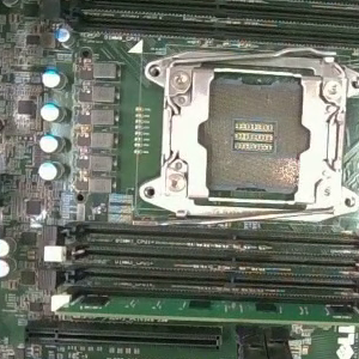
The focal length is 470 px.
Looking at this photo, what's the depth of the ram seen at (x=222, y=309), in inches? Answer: Its depth is about 8.0in.
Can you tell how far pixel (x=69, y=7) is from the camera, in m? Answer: That's 0.214m.
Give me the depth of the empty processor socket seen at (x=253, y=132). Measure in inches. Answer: Depth: 8.5in.
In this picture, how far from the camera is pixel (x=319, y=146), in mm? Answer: It's 211mm away.
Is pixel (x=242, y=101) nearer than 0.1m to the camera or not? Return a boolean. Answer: false
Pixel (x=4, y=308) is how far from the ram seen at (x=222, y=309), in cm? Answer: It comes to 10.5cm.
